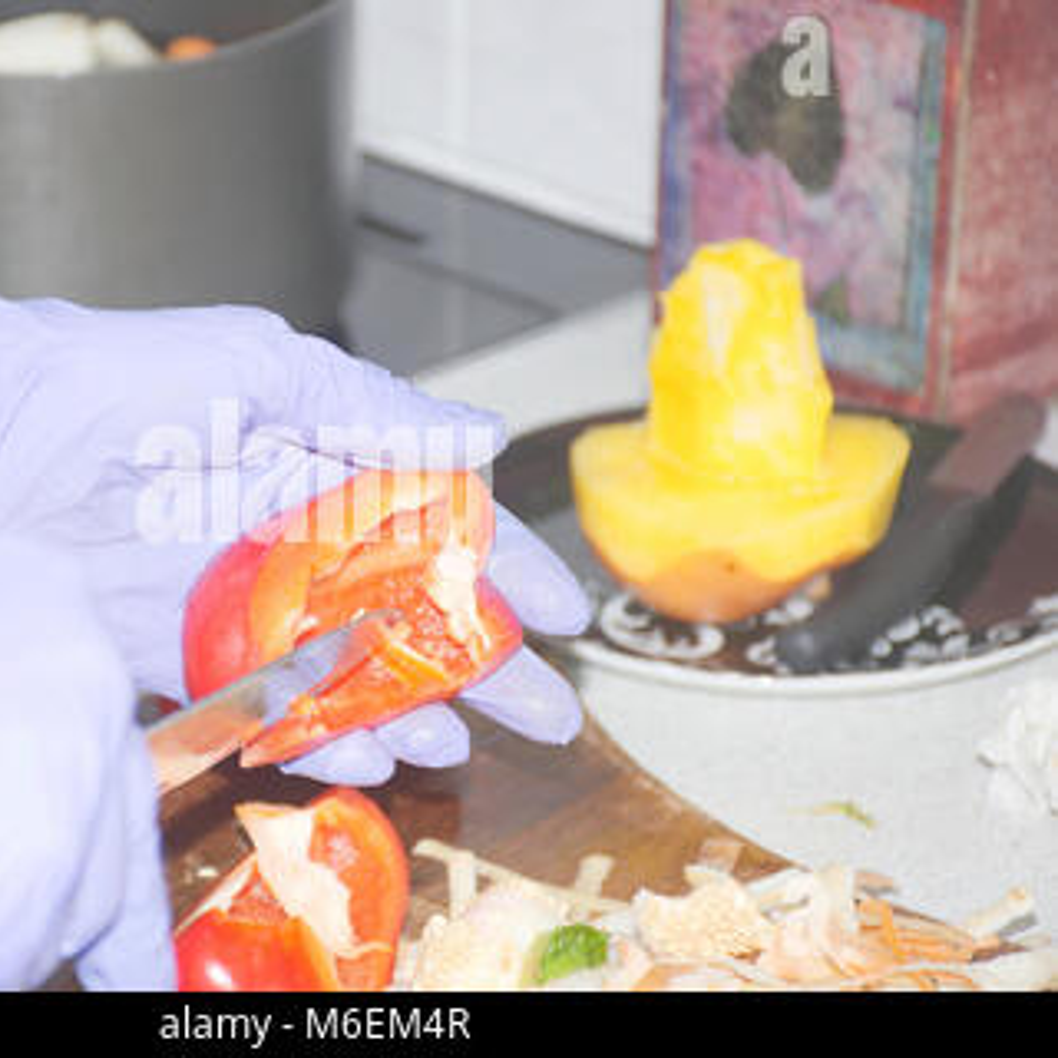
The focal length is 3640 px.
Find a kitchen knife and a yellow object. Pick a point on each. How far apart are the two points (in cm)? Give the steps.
Kitchen knife: at (917, 540), depth ≈ 110.6 cm
Yellow object: at (735, 451), depth ≈ 110.2 cm
Gap in the image plane ≈ 6.2 cm
Depth gap = 110.6 - 110.2 = 0.4 cm
Total distance = √(gap in the image plane² + depth gap²) = √(6.2² + 0.4²) = 6.2 cm
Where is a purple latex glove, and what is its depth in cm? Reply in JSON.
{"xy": [173, 454], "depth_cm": 102.0}
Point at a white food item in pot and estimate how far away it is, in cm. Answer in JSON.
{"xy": [8, 47], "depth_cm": 119.8}
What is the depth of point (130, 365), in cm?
99.9
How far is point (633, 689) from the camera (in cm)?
110.3
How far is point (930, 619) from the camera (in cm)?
109.8
